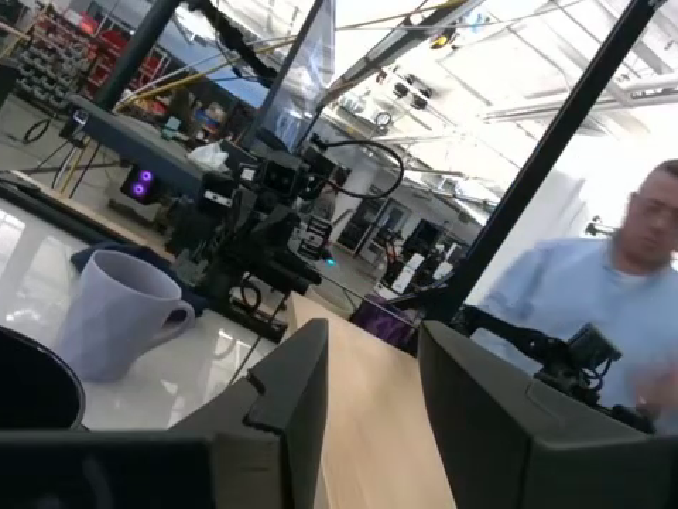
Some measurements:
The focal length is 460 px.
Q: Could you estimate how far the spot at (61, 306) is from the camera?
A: 48.6 centimetres
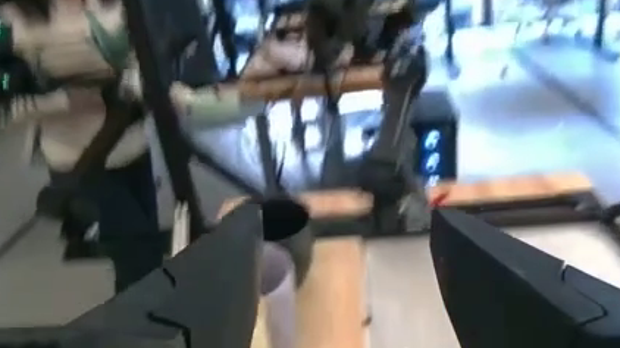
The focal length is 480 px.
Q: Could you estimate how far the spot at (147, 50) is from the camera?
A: 74.9 centimetres
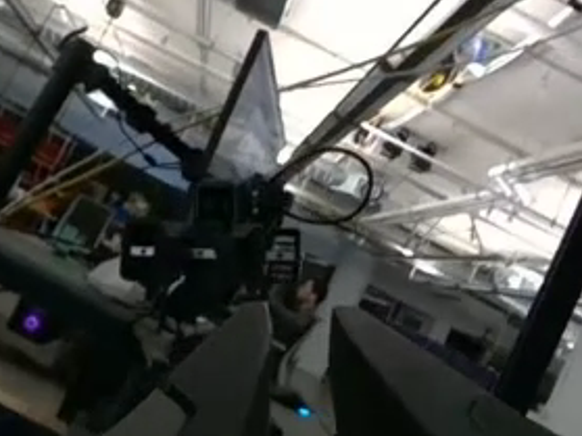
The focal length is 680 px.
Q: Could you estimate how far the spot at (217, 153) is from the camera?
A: 102.6 centimetres
